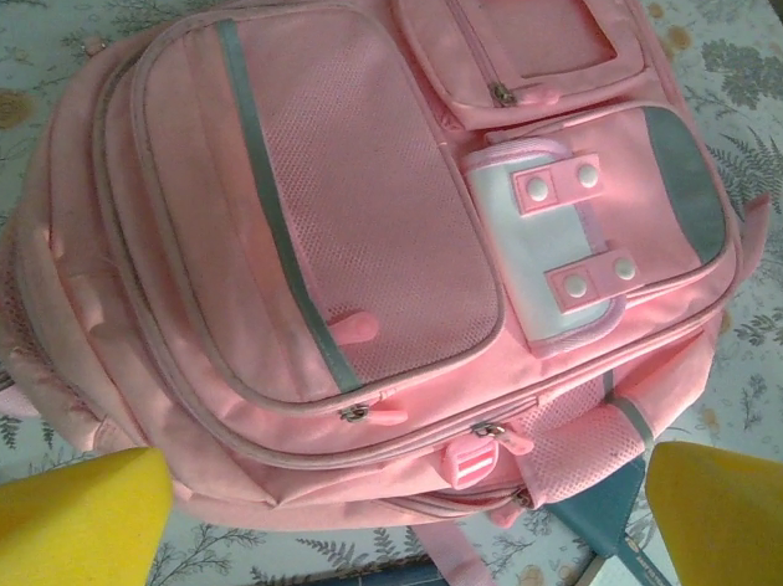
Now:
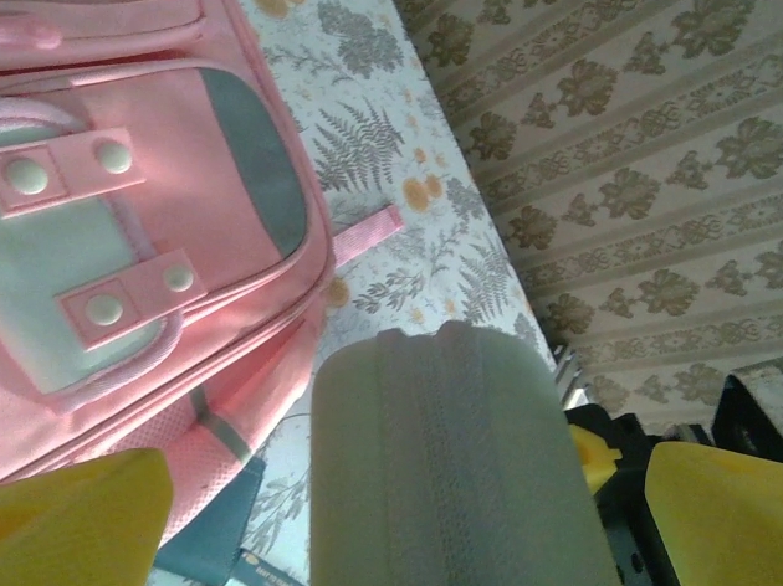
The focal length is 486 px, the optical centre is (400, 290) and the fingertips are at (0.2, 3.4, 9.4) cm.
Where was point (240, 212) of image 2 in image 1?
[666, 223]
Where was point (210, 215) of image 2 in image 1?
[645, 223]
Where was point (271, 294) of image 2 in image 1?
[684, 299]
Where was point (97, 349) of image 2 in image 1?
[569, 314]
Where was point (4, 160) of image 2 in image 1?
[527, 179]
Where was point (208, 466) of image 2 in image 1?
[618, 438]
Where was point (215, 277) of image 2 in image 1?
[649, 273]
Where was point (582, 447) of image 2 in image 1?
out of view
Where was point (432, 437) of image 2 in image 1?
out of view
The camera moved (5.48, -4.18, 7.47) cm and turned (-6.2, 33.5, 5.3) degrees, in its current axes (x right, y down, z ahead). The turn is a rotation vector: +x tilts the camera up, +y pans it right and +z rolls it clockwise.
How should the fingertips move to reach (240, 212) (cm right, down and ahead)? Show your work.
Same point in image 1: (666, 223)
Lens distortion: small
Corrected for the turn = (666, 223) rotated by (6.2, -33.5, -5.3) degrees = (353, 169)
Parallax in x = 353 - 240 = 113 px
Pixels from centre = 353 - 400 = -47 px
Depth = (focal length * move right - pixels from centre * move ahead) / parallax = (486 * 5.48 - (-47) * 7.47) / 113 = (2663.28 - (-351.09)) / 113 = 3014.37 / 113 = 26.7 cm
Right of the camera = (x - centre x) * depth / focal length = (240 - 400) * 26.7 / 486 = -8.8 cm
Down from the camera = (y - centre y) * depth / focal length = (212 - 290) * 26.7 / 486 = -4.3 cm
From the fingertips = (right, down, depth) - fingertips = (-8.8, -4.3, 26.7) - (0.2, 3.4, 9.4) = (-9.0, -7.7, 17.3) cm
Would the fingertips close on that exact spot? no
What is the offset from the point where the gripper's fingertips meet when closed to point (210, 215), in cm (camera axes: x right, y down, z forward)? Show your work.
Same point in image 1: (645, 223)
Lens distortion: small
Corrected for the turn = (645, 223) rotated by (6.2, -33.5, -5.3) degrees = (335, 169)
Parallax in x = 335 - 210 = 125 px
Pixels from centre = 335 - 400 = -65 px
Depth = (focal length * move right - pixels from centre * move ahead) / parallax = (486 * 5.48 - (-65) * 7.47) / 125 = (2663.28 - (-485.55)) / 125 = 3148.83 / 125 = 25.2 cm
Right of the camera = (x - centre x) * depth / focal length = (210 - 400) * 25.2 / 486 = -9.9 cm
Down from the camera = (y - centre y) * depth / focal length = (215 - 290) * 25.2 / 486 = -3.9 cm
From the fingertips = (right, down, depth) - fingertips = (-9.9, -3.9, 25.2) - (0.2, 3.4, 9.4) = (-10.1, -7.3, 15.8) cm
Would the fingertips close on that exact spot? no
